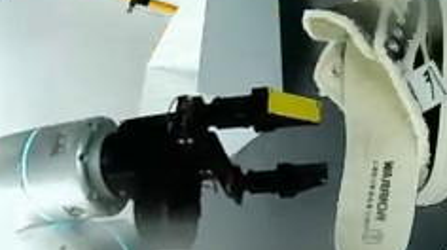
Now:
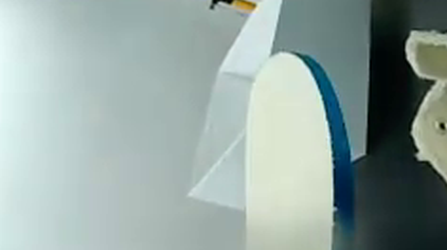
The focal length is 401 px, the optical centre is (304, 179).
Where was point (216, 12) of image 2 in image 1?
[134, 14]
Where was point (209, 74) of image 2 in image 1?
[134, 72]
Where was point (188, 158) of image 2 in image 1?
hidden
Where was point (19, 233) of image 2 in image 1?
out of view
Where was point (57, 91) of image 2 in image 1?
out of view
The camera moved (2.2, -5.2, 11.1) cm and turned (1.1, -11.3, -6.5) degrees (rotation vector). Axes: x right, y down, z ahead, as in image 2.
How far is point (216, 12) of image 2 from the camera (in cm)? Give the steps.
Match in image 1: (134, 14)
Lens distortion: too large to triangulate
Depth: about 185.7 cm
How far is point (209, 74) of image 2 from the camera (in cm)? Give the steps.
Match in image 1: (134, 72)
Lens distortion: too large to triangulate
Depth: about 177.4 cm
